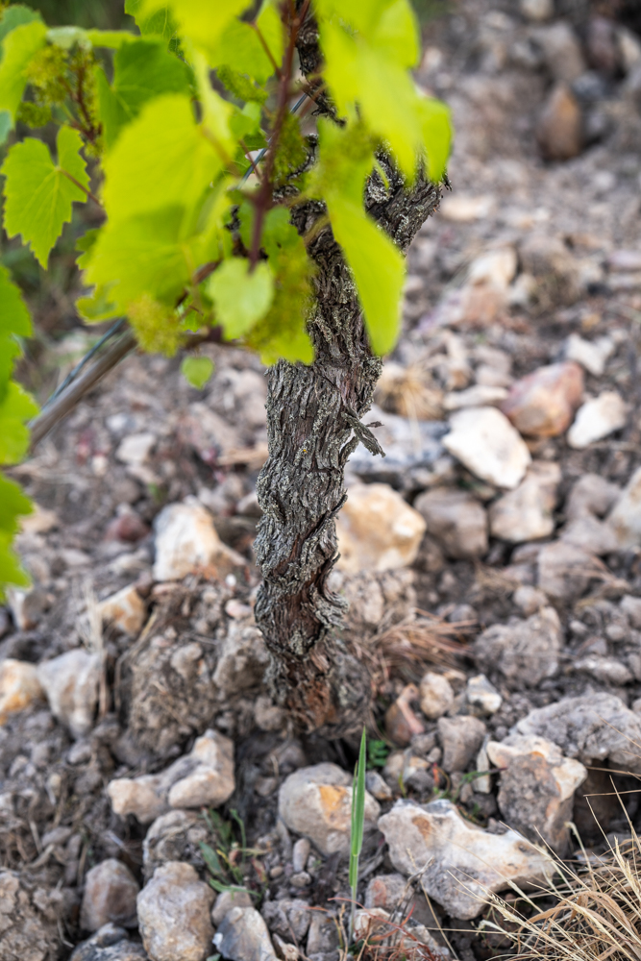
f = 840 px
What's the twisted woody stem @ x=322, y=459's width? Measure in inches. That'd be about 2.6 inches.
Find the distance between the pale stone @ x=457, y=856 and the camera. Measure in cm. Depth: 56.9 centimetres.
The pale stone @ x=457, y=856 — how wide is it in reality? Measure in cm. Around 5.8 centimetres, I'd say.
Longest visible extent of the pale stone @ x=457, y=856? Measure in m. Around 0.116 metres long.
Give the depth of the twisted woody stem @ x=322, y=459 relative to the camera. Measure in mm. Roughly 494 millimetres from the viewpoint.
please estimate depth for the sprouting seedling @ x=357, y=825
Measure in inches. Estimated at 20.5 inches.
